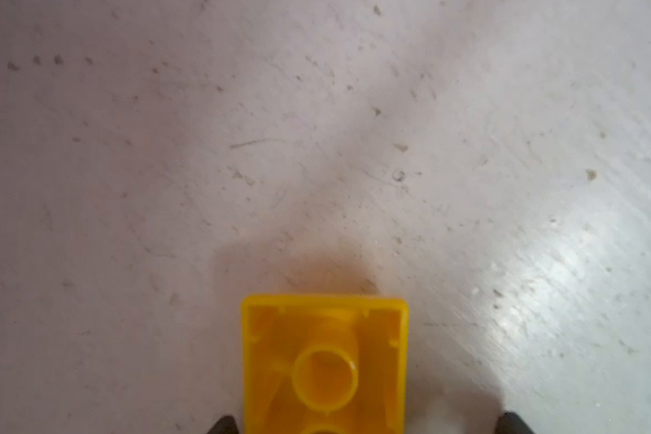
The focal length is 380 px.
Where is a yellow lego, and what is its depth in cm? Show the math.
Location: (323, 346)
Edge pixels: (245, 433), (402, 433)
Apparent size = 402 - 245 = 157 px
Real size: about 3.2 cm
Depth = focal length * real size / apparent size = 380 * 3.2 / 157 = 7.7 cm
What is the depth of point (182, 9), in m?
0.09
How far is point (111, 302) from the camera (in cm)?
9.7
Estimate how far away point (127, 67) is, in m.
0.09
